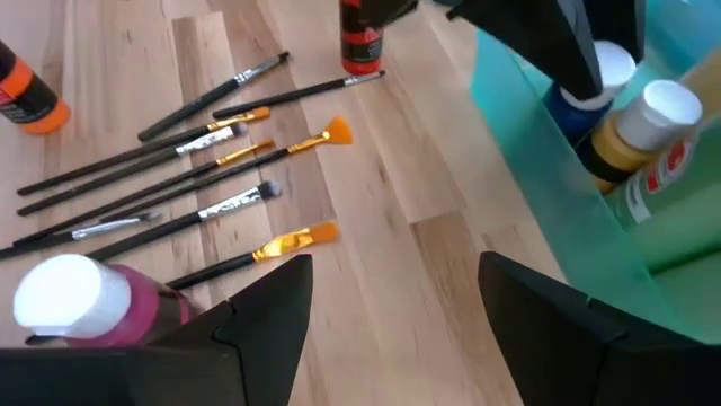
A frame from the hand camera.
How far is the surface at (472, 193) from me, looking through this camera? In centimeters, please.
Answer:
Somewhere near 25.7 centimeters.
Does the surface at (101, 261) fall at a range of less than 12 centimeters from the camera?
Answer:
No
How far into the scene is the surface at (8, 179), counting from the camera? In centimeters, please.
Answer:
It's 24.7 centimeters away.
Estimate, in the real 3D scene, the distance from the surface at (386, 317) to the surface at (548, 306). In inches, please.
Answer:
Roughly 6.1 inches.
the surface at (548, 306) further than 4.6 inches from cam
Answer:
No
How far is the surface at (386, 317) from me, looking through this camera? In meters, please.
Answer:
The surface at (386, 317) sits about 0.217 meters away.
